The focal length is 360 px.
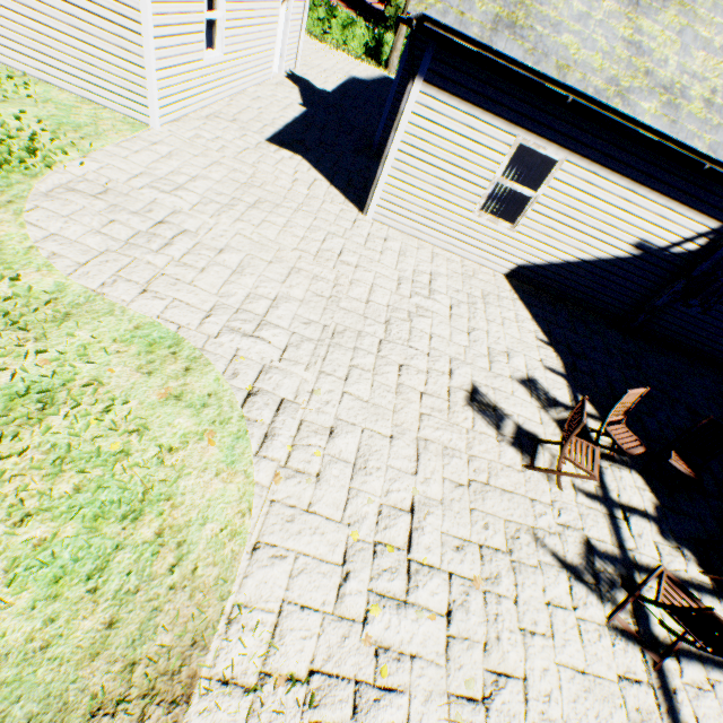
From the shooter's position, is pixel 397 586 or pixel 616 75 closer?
pixel 397 586

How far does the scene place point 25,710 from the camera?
2.31 m

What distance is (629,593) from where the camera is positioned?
400 cm

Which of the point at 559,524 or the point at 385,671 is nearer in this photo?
the point at 385,671

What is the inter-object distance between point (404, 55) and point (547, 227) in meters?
5.96

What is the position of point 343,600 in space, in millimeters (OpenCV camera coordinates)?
(-159, 2164, 3273)

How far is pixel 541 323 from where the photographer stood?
7723 millimetres

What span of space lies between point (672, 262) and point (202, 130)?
10.8 metres

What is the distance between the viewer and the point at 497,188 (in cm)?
761

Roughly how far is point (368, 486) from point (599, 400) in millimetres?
4997

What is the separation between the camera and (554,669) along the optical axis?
347cm

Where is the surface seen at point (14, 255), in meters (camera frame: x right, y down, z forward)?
(-4.32, -1.31, 4.49)

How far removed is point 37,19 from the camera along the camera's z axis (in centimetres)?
671

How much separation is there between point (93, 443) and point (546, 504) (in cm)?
522

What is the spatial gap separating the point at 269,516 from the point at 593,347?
7513 mm

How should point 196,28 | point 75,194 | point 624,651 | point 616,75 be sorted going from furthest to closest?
point 196,28, point 616,75, point 75,194, point 624,651

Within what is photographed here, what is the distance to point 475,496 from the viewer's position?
443cm

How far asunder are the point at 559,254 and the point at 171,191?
7983 millimetres

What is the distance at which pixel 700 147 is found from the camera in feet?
20.2

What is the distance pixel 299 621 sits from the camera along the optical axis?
3.07m

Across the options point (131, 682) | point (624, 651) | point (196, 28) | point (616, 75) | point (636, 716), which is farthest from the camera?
point (196, 28)

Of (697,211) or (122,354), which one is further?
(697,211)

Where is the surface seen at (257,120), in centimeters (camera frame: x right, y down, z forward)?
(-283, -654, 980)
